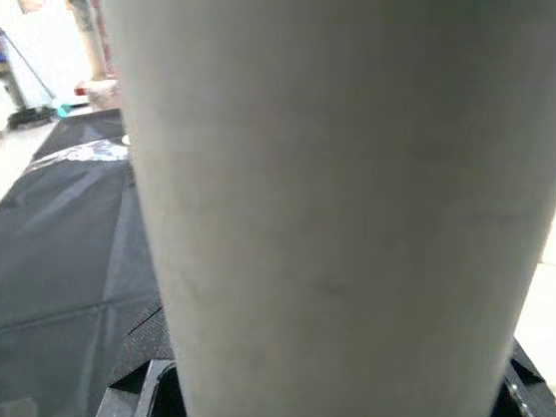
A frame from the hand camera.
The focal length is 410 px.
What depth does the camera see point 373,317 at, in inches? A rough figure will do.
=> 2 in.
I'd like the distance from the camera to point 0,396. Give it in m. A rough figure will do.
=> 0.26 m.
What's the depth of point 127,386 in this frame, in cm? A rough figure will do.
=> 6 cm.
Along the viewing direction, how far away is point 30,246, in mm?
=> 401 mm.
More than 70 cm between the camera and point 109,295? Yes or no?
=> No.
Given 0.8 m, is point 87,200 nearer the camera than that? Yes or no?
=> Yes.
